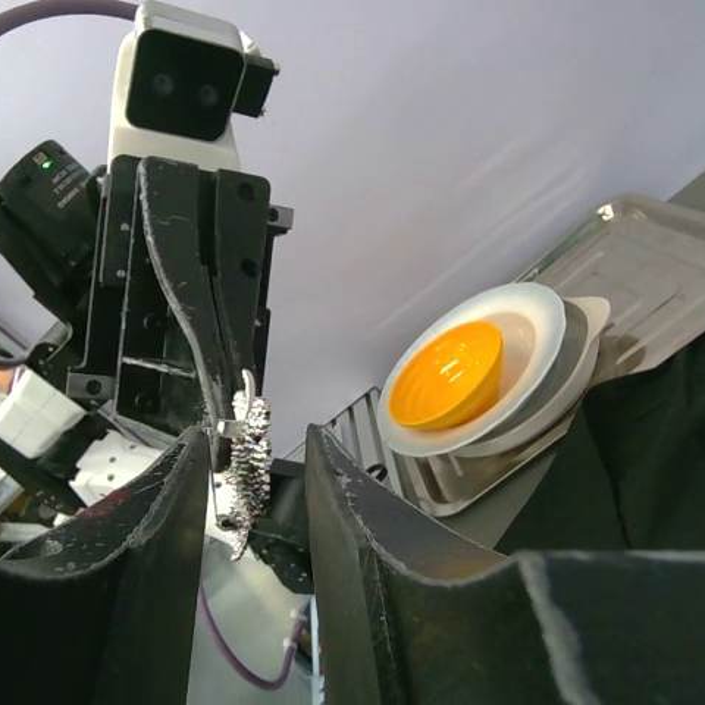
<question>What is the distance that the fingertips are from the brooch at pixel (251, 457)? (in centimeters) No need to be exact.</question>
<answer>About 1 centimeter.</answer>
